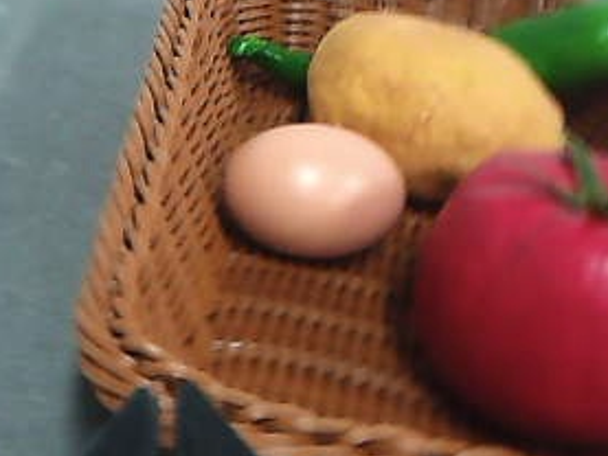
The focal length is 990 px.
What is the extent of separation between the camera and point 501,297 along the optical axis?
0.263m

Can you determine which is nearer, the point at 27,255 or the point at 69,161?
the point at 27,255

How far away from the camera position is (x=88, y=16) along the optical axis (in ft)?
1.536

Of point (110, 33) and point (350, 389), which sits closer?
point (350, 389)

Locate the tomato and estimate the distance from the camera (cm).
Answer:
(573,299), 25.4 cm

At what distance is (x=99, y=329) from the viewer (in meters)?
0.211

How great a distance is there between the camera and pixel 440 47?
13.95 inches

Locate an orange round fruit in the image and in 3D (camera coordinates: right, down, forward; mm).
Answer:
(431, 97), at (42, -44, 343)

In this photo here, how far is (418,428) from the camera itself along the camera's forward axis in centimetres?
28.9

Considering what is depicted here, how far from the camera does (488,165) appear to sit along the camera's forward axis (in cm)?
29.4

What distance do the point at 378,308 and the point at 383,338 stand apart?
0.044 ft

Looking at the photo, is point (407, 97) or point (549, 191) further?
point (407, 97)

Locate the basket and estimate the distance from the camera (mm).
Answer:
(174, 308), 269 mm

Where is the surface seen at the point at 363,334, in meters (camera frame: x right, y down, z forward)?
(0.018, 0.033, 0.314)

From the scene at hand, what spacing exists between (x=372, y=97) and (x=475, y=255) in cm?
9.6

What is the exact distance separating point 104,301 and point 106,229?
0.091 feet

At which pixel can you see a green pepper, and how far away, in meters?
(580, 42), 0.397 meters

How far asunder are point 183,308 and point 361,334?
0.063 metres

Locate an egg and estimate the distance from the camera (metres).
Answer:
(312, 189), 0.311 metres

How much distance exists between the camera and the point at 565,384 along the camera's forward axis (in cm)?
26.1

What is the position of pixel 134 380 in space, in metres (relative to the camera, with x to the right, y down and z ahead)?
(-0.035, 0.031, 0.204)

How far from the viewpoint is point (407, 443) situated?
20.8cm
